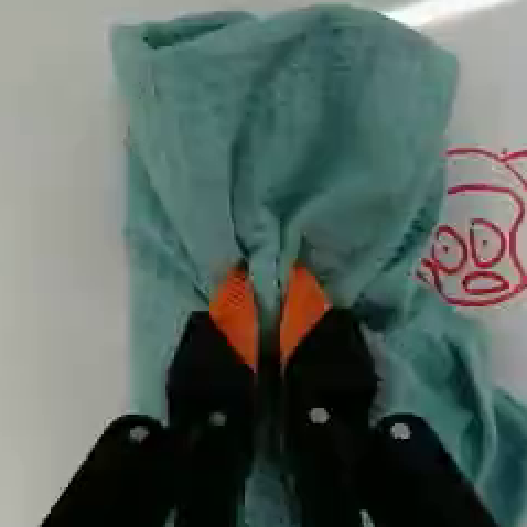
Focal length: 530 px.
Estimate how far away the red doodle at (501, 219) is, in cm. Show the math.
Actual size ≈ 6.8 cm
Edge pixels: (481, 308), (517, 149)
Size in pixels = √((517 − 481)² + (308 − 149)²) = 163 px
Depth = focal length × actual size / size in pixels = 530 × 6.8 / 163 = 22.1 cm
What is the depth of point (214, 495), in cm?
10.8
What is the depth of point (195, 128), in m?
0.157
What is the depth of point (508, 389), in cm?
20.5
